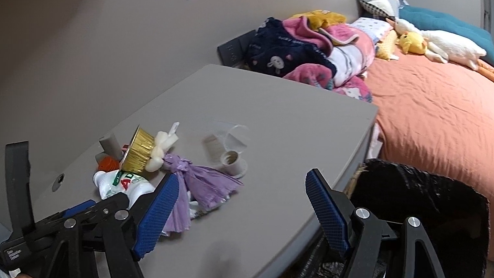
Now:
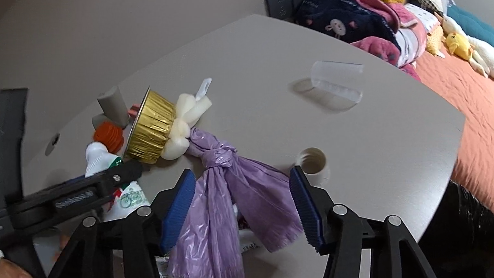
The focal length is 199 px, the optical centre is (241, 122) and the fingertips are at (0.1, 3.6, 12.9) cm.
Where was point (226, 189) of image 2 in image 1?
[183, 182]
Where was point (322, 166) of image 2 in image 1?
[235, 160]
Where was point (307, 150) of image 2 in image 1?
[228, 153]
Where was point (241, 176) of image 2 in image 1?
[193, 175]
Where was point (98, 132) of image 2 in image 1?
[102, 164]
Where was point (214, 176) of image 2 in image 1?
[177, 176]
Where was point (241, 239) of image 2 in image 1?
[192, 208]
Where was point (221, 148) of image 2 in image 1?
[181, 161]
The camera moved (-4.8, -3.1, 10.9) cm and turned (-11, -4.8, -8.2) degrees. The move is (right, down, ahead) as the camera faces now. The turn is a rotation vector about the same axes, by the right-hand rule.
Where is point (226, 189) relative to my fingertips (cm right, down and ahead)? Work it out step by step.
Match in image 1: (183, 182)
Lens distortion: small
With the camera's turn undone = (183, 182) rotated by (11, 4.8, 8.2) degrees = (197, 134)
Shift in y = 134 - 189 = -55 px
Pixels from centre = 134 - 122 = 12 px
Depth = (focal length * move down - pixels from centre * move ahead) / shift = (199 * (-3.1) - 12 * 10.9) / (-55) = (-616.9 - 130.8) / (-55) = -747.7 / (-55) = 13.6 cm
Right of the camera: about -1.1 cm
Down from the camera: about 4.8 cm
From the fingertips = (right, down, depth) - fingertips = (-1.1, 4.8, 13.6) - (0.1, 3.6, 12.9) = (-1.2, 1.2, 0.7) cm
Between the fingers? maybe
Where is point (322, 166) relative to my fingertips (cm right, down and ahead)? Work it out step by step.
Match in image 1: (235, 160)
Lens distortion: too large to triangulate
Depth: about 13.5 cm
Right of the camera: about 5.9 cm
Down from the camera: about 3.3 cm
From the fingertips = (right, down, depth) - fingertips = (5.9, 3.3, 13.5) - (0.1, 3.6, 12.9) = (5.8, -0.3, 0.6) cm
Between the fingers? no
